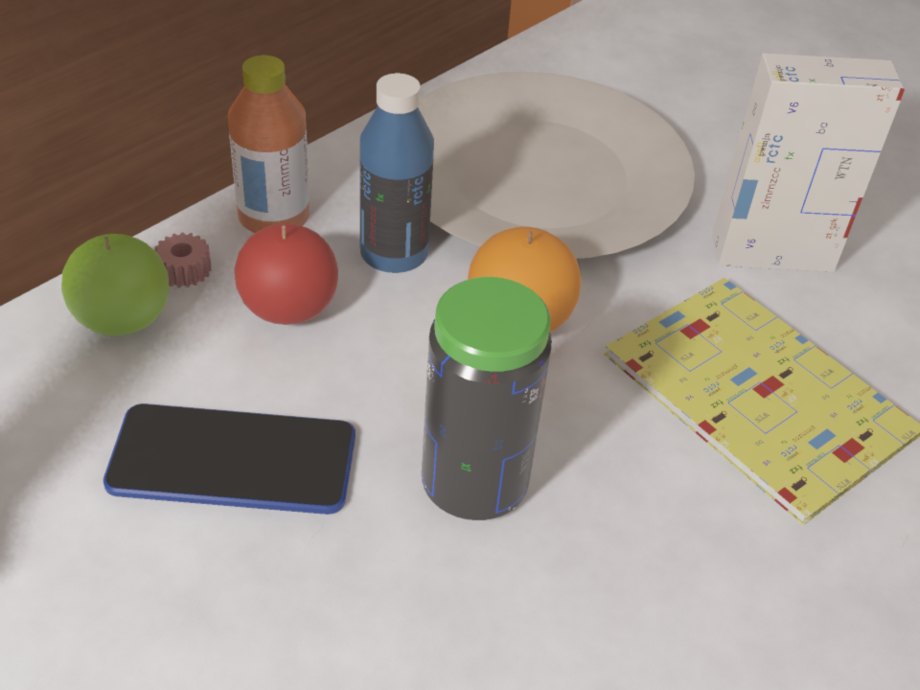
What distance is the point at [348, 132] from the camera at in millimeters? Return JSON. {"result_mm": 1025}
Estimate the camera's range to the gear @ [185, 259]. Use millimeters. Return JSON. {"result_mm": 869}
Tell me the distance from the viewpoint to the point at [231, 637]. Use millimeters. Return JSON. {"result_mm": 677}
